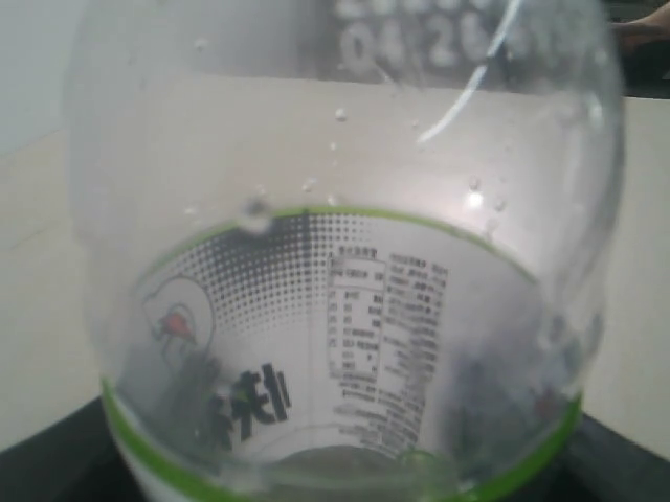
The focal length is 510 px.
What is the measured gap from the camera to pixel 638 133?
52.5 centimetres

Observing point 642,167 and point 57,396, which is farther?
point 642,167

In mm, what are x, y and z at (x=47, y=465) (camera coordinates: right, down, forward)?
(-35, 29, 64)

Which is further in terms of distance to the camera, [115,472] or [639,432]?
[639,432]

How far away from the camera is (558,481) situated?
0.207 feet

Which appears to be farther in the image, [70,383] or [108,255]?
[108,255]

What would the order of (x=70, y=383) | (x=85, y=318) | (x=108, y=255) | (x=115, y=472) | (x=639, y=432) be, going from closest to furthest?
1. (x=115, y=472)
2. (x=639, y=432)
3. (x=70, y=383)
4. (x=85, y=318)
5. (x=108, y=255)

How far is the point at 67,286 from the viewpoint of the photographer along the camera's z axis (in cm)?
31.8

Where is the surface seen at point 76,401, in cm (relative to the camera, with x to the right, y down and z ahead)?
(-11.8, 8.0, 24.0)

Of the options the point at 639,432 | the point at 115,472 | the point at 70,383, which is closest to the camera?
the point at 115,472

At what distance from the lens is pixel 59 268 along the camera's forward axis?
13.17 inches

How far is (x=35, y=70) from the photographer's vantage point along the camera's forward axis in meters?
0.52

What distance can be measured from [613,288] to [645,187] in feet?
0.52

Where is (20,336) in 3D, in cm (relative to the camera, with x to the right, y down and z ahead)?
(-16.8, 5.8, 27.9)

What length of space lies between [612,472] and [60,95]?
2.015ft

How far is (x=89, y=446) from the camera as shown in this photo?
6.9cm

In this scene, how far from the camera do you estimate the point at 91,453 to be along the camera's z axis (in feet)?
0.22

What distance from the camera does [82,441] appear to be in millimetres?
69

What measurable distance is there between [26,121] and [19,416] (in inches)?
15.15

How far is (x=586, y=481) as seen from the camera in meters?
0.06

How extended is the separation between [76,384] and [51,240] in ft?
0.50

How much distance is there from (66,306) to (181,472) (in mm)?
271

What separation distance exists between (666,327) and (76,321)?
319 mm
